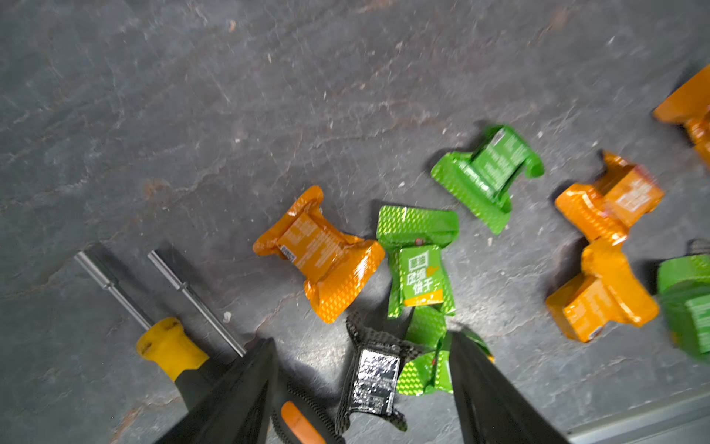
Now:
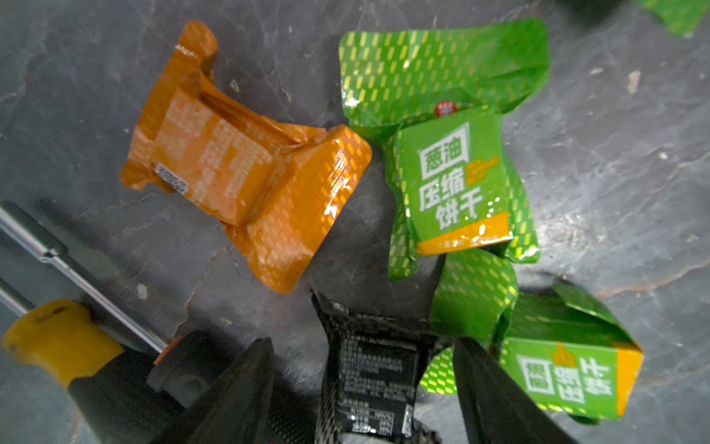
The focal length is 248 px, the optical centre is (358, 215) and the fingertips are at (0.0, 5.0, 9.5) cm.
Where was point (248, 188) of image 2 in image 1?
[326, 263]
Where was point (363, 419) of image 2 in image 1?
[366, 402]
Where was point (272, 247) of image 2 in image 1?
[330, 295]
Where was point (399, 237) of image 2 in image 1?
[394, 296]
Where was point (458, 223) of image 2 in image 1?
[422, 292]
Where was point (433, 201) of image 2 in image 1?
[412, 281]
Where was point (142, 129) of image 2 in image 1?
[277, 227]
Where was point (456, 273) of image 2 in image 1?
[419, 318]
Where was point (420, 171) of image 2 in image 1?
[408, 267]
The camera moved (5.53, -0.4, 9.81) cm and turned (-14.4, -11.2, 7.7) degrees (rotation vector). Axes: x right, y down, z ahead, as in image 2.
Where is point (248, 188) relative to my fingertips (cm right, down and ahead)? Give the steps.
Match in image 1: (326, 263)
Lens distortion: small
Without the rotation = (326, 263) rotated by (14.4, 11.2, -7.7) degrees = (377, 201)
Shift in x = 377 - 248 = 129 px
Pixels from centre = 377 - 358 = 19 px
Depth = (focal length * move right - pixels from centre * move ahead) / shift = (248 * 5.53 - 19 * 9.81) / 129 = (1371.44 - 186.39) / 129 = 1185.05 / 129 = 9.2 cm
Right of the camera = (x - centre x) * depth / focal length = (248 - 358) * 9.2 / 248 = -4.1 cm
Down from the camera = (y - centre y) * depth / focal length = (188 - 215) * 9.2 / 248 = -1.0 cm
Offset = (right, down, depth) - fingertips = (-4.1, -1.0, 9.2) - (0.0, 5.0, 9.5) = (-4.1, -6.0, -0.3) cm
Would closing now pinch that exact spot? no
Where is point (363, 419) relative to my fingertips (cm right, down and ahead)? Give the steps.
Match in image 1: (366, 402)
Lens distortion: small
Without the rotation = (366, 402) rotated by (14.4, 11.2, -7.7) degrees = (430, 317)
Shift in y = 317 - 419 = -102 px
Pixels from centre = 317 - 215 = 102 px
Depth = (focal length * move down - pixels from centre * move ahead) / shift = (248 * (-0.4) - 102 * 9.81) / (-102) = (-99.2 - 1000.62) / (-102) = -1099.82 / (-102) = 10.8 cm
Right of the camera ~ 0.2 cm
Down from the camera ~ 8.3 cm
Offset = (right, down, depth) - fingertips = (0.2, 8.3, 10.8) - (0.0, 5.0, 9.5) = (0.2, 3.3, 1.3) cm
Would closing now pinch that exact spot? no
